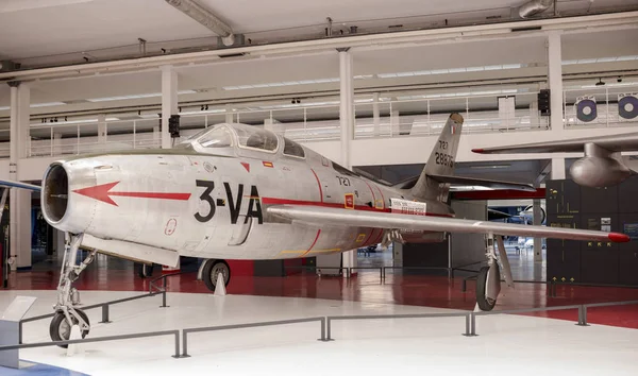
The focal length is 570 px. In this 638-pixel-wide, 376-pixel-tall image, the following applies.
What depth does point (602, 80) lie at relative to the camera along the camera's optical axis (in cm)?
2272

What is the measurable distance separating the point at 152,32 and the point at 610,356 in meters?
15.2

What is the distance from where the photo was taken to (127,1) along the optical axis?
49.3ft

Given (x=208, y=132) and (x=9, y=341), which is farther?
(x=208, y=132)

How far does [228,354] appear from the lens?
23.3 ft

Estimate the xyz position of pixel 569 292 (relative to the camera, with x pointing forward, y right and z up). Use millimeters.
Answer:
(13250, 5844, -2445)

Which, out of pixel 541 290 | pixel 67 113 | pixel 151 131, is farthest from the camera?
pixel 151 131

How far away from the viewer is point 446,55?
727 inches

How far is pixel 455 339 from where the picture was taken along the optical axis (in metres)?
7.91

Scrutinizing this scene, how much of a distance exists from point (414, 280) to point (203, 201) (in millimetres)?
9548

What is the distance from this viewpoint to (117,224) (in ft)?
23.1

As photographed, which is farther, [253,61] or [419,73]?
[419,73]

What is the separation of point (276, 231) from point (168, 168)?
2.16 metres

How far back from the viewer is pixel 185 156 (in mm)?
8055

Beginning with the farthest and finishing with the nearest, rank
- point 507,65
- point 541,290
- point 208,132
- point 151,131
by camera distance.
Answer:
point 151,131
point 507,65
point 541,290
point 208,132

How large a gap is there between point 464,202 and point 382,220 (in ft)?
43.6

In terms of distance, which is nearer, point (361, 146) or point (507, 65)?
point (361, 146)

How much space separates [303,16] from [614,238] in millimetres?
11071

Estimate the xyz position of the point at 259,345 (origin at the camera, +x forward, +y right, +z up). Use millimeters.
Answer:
(7605, -791, -2115)

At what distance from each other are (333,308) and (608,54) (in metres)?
13.5

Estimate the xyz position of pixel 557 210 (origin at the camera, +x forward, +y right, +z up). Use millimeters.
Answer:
(14133, 5943, -569)

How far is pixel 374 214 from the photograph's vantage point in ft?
29.9

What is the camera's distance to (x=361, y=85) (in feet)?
75.2
